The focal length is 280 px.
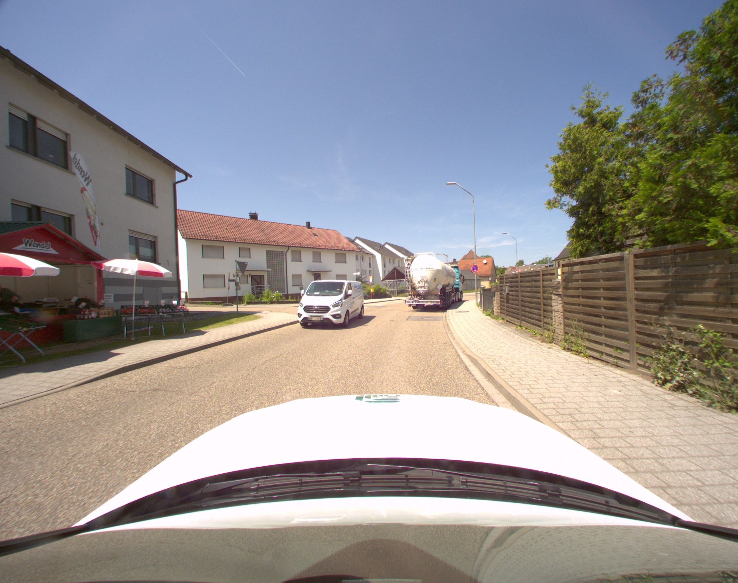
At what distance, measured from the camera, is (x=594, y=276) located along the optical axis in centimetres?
494

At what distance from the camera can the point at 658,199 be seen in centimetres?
322

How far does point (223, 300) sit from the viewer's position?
26.5 metres

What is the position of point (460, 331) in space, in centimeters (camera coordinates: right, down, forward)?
(297, 141, 949)

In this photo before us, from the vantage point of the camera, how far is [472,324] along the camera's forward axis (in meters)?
10.7

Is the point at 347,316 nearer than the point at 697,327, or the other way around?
the point at 697,327

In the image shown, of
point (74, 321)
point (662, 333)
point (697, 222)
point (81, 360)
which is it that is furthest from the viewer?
point (74, 321)

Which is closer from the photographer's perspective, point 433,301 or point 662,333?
point 662,333

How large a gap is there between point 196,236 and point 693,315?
29566 millimetres

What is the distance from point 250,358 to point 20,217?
30.2 feet

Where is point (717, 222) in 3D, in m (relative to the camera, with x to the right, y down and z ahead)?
(3.83, -0.74, 3.08)

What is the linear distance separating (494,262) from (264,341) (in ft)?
263

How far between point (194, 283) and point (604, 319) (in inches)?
1125

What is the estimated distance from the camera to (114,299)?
1031 cm

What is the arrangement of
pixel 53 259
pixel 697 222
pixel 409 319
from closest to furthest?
pixel 697 222 → pixel 53 259 → pixel 409 319

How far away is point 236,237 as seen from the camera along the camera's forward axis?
89.7ft

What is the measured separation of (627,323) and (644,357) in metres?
0.54

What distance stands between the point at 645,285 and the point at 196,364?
308 inches

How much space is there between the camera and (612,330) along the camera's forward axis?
15.0 feet

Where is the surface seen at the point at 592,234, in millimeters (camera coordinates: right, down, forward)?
(4354, -1081, 5501)

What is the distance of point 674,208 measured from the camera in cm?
346

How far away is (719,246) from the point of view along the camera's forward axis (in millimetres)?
2965

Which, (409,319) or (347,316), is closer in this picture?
(347,316)
